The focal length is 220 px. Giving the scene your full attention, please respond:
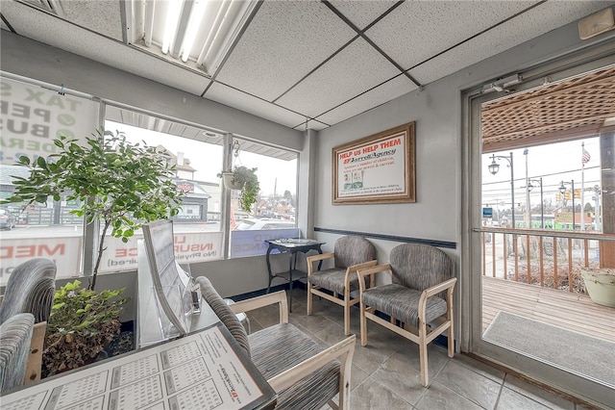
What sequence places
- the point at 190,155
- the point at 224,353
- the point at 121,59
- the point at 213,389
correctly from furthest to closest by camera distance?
the point at 190,155 → the point at 121,59 → the point at 224,353 → the point at 213,389

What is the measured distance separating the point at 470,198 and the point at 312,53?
191 centimetres

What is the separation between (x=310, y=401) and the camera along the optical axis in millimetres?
977

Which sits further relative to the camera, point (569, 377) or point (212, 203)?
point (212, 203)

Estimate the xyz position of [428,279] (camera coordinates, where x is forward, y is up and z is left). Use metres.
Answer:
(2.09, -0.71, -1.14)

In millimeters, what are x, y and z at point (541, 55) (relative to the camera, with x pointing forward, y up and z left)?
(1648, 1115, -1747)

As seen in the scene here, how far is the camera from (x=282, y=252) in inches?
133

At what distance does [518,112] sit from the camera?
2070 millimetres

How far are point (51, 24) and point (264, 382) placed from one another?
2.76 m

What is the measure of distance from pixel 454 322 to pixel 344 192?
1.88 meters

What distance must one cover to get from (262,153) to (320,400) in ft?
10.0

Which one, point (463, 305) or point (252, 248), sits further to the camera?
point (252, 248)

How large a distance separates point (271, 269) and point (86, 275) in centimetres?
195

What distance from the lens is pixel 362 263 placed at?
2541 millimetres

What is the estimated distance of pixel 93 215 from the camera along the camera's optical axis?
56.6 inches

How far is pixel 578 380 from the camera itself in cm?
151

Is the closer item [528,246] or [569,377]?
[569,377]

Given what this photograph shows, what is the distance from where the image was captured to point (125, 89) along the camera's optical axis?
2.21m

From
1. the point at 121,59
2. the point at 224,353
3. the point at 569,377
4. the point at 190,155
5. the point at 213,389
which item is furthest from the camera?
the point at 190,155

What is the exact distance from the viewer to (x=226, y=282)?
113 inches

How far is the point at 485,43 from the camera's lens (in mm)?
1751

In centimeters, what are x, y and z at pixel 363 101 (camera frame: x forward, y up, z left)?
(267, 125, -68)

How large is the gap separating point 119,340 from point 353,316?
2.20 meters
